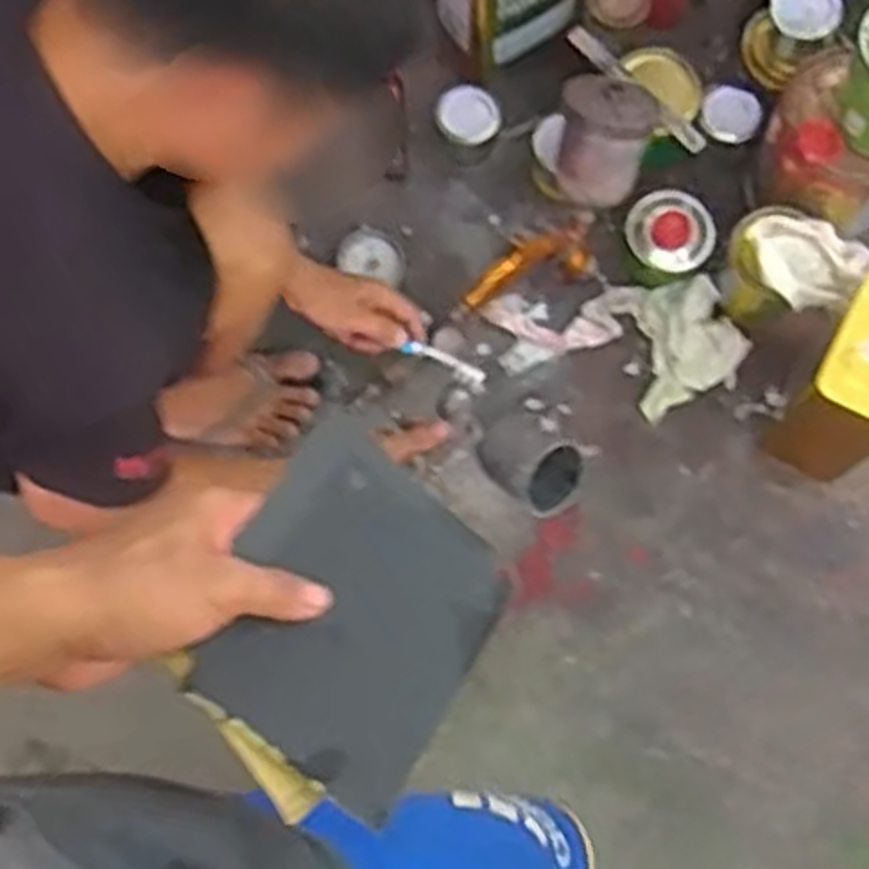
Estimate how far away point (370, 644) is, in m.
0.542
